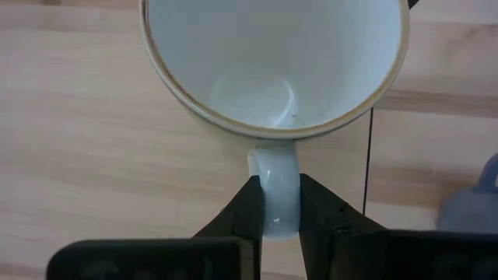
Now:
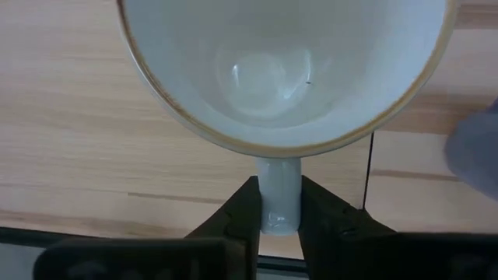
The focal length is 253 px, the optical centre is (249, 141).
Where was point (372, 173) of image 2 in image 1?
hidden
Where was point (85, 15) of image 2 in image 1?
[110, 85]
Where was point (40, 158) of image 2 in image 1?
[46, 210]
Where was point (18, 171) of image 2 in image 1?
[21, 222]
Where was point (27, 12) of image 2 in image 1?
[62, 81]
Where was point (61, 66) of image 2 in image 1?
[82, 127]
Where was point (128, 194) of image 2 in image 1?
hidden
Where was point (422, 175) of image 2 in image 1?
hidden
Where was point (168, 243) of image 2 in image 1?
on the gripper
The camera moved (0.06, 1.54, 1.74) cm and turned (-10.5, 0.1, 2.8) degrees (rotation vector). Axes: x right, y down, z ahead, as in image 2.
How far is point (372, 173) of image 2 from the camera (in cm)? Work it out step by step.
Same point in image 1: hidden, so can't triangulate
Depth ≈ 21.8 cm
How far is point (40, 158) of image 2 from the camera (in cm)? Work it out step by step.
Same point in image 1: (46, 210)
Lens distortion: small
Without the rotation = (46, 210) rotated by (10.5, -0.1, -2.8) degrees = (55, 172)
Parallax in x = 55 - 40 = 15 px
Pixels from centre = 55 - 249 = -194 px
Depth = (focal length × move right - pixels from centre × move ahead) / parallax = (253 × 0.06 - (-194) × 1.74) / 15 = (15.18 - (-337.56)) / 15 = 352.74 / 15 = 23.5 cm
